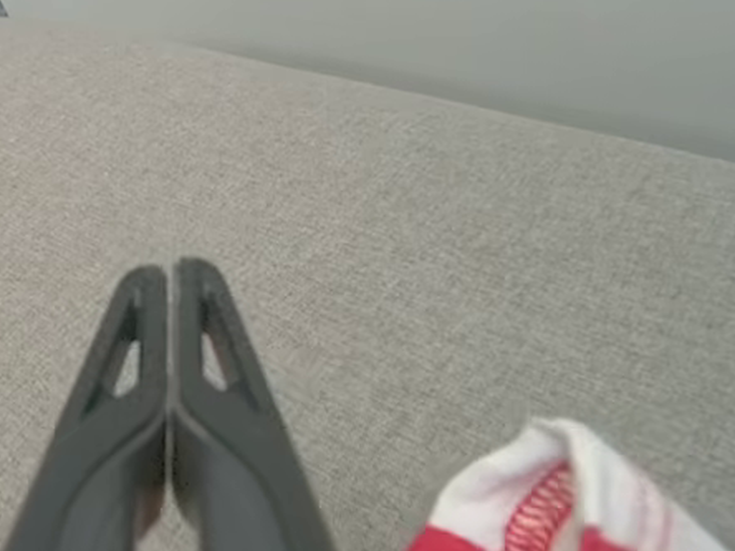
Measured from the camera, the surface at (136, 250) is thirty centimetres away.
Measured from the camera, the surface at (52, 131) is thirty-five centimetres away.
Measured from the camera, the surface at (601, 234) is twenty-eight centimetres away.
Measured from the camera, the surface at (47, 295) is twenty-nine centimetres away.
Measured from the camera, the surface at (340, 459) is twenty-three centimetres away.
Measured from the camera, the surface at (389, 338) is twenty-six centimetres away.
